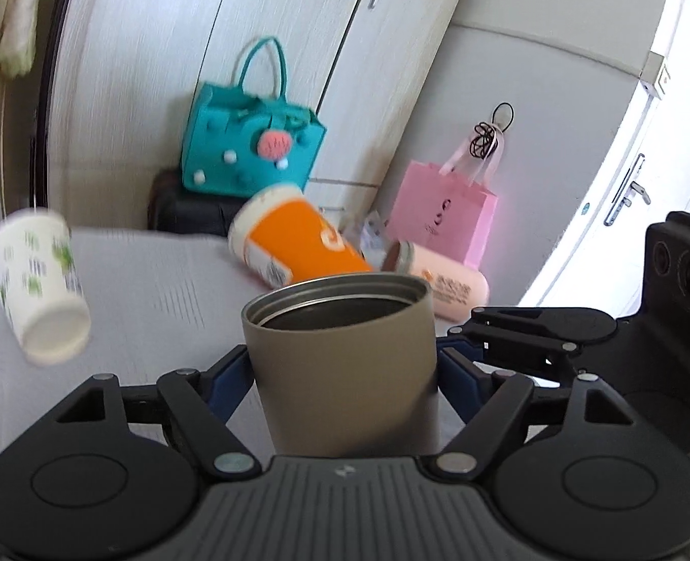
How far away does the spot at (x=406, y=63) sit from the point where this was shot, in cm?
99.1 cm.
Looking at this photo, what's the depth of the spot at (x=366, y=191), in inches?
49.4 in.
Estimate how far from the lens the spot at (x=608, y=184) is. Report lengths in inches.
27.7 in.
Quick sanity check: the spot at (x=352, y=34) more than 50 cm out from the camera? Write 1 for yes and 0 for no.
1
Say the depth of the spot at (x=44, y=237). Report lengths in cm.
17.7 cm.
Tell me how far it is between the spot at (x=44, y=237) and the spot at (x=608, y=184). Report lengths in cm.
98.0 cm.
